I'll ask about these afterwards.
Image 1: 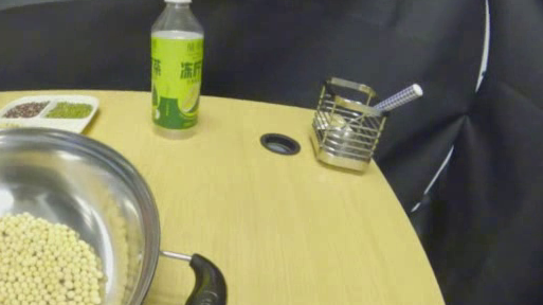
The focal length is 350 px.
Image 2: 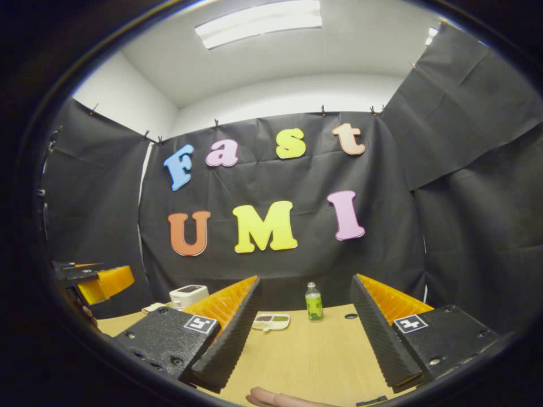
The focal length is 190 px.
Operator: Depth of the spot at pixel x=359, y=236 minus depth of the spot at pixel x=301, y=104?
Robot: -83.8 centimeters
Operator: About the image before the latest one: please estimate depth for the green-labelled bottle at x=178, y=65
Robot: 37.8 centimeters
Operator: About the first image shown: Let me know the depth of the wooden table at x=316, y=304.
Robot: 24.3 centimeters
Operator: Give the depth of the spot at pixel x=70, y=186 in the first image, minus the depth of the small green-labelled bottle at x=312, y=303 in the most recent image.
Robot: -34.7 centimeters
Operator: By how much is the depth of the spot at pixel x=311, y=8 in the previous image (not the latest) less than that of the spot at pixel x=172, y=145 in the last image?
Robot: 54.7 centimeters
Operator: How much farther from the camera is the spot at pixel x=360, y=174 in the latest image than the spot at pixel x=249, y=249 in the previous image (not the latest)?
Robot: 67.5 centimeters
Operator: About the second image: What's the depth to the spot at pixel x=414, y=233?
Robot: 77.5 centimeters
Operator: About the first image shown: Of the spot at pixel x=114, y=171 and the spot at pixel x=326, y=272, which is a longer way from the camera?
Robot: the spot at pixel x=326, y=272
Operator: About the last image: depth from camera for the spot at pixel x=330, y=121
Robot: 113.4 centimeters
